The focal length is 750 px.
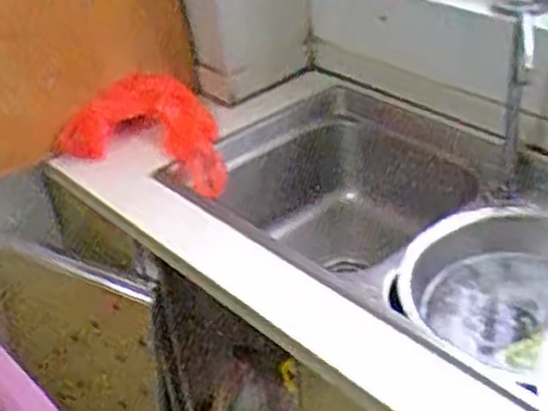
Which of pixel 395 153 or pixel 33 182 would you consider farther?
pixel 395 153

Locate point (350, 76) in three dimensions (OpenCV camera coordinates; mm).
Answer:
(152, -259, 1492)

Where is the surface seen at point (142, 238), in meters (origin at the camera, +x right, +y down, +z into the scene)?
(-0.192, 0.048, 1.103)

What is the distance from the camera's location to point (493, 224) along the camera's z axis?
1077mm

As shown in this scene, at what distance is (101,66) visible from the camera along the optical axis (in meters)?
1.348

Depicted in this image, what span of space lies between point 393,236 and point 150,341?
70.4cm

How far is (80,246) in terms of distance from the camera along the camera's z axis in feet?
4.382

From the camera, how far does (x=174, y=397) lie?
55.06 inches

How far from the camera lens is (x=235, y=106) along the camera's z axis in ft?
4.556

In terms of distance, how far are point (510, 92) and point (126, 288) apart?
713 millimetres

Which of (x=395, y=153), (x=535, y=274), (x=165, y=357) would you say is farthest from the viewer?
(x=395, y=153)

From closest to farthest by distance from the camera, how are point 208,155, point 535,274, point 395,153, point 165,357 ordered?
1. point 535,274
2. point 208,155
3. point 165,357
4. point 395,153

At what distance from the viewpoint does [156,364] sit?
138.8 centimetres

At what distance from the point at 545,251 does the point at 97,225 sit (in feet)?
2.412

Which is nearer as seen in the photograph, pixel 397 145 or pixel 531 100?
pixel 531 100

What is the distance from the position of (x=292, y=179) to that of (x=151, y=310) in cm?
41.3

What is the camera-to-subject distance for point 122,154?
4.141 ft

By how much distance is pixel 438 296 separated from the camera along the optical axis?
1.022 meters

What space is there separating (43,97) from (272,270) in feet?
1.715

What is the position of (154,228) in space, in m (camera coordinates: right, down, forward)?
(-0.193, 0.037, 1.217)

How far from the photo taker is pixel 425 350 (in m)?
0.860

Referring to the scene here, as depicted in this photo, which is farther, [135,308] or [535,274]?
[135,308]

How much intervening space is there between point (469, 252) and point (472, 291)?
5.8 centimetres
